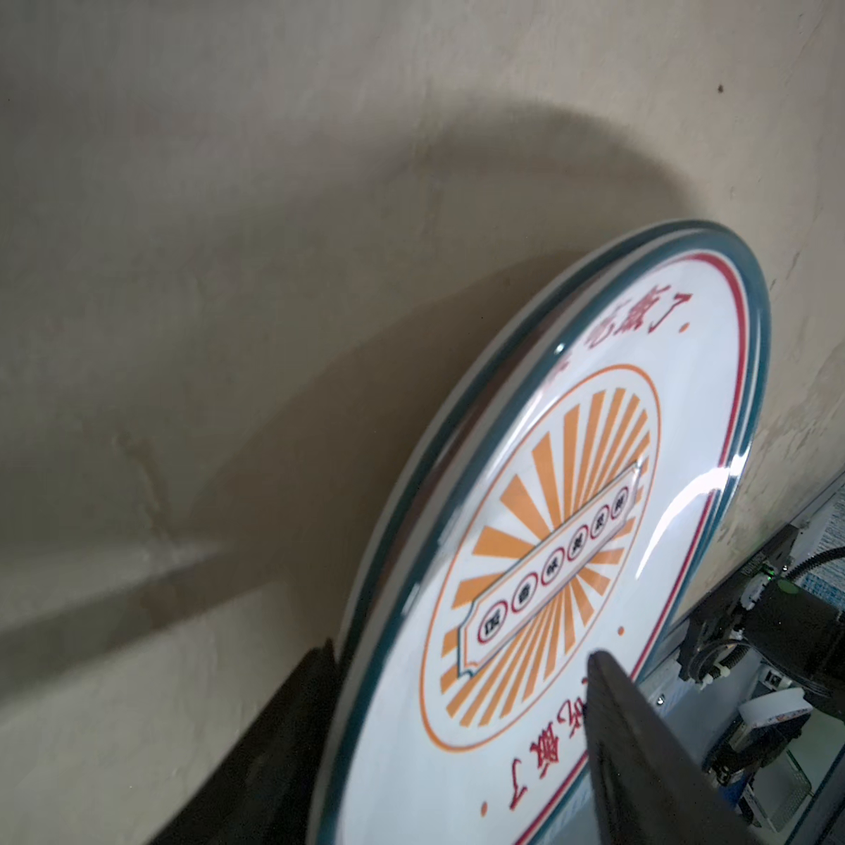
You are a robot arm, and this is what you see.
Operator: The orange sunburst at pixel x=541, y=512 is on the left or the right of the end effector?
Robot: right
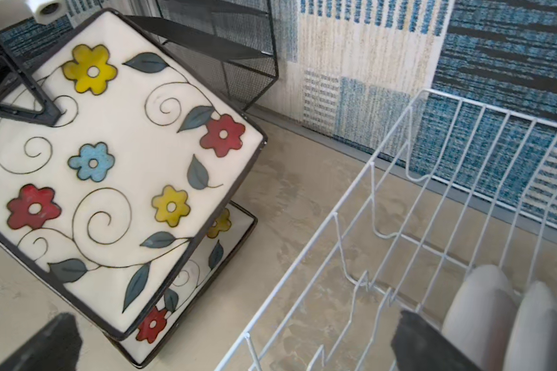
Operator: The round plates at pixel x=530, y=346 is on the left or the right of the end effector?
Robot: right
